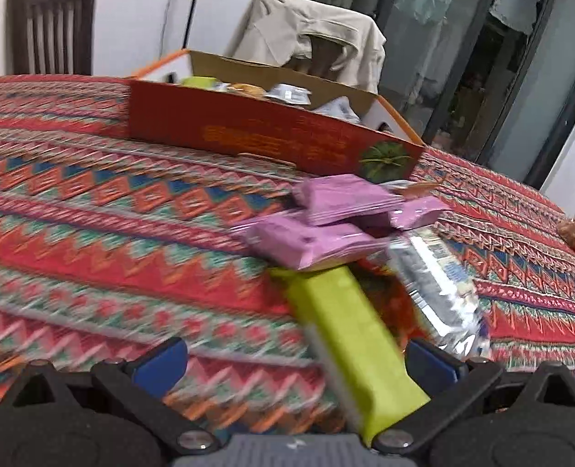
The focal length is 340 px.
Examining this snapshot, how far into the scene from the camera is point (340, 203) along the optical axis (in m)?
0.253

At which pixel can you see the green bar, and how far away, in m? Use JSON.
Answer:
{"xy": [346, 331], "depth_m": 0.184}

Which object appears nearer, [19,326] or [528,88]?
[19,326]

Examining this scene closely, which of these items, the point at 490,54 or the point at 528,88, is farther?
the point at 490,54

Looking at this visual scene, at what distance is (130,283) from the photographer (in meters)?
0.195

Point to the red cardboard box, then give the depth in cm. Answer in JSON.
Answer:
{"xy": [273, 134], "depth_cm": 34.2}

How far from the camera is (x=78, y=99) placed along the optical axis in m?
0.408

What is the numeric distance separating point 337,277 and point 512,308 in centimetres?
20.2

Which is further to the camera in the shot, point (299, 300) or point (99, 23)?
point (99, 23)

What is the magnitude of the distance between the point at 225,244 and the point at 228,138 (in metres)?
0.146

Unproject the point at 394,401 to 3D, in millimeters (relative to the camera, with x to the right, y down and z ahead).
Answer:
(54, 85, 154)

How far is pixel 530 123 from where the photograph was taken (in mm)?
1944

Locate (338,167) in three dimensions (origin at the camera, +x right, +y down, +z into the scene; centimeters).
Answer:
(5.5, -7.3, 36.7)

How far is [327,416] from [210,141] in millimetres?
287

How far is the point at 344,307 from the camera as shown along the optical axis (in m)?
0.197

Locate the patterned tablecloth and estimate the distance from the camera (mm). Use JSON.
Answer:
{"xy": [71, 235], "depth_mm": 211}

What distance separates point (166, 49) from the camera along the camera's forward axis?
1.457 meters

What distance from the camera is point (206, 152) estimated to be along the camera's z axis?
1.160ft

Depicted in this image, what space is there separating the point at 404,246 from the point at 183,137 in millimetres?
247

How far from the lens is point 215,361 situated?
0.559ft
